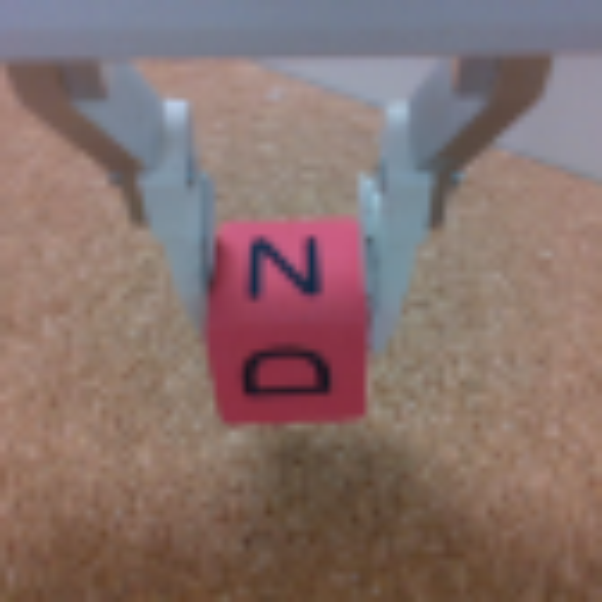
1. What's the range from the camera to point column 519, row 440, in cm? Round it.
24 cm.
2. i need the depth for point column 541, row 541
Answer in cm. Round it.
21 cm.
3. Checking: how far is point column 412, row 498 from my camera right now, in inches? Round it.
9 in.
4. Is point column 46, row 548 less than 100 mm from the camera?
No.
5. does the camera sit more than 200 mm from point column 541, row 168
Yes.
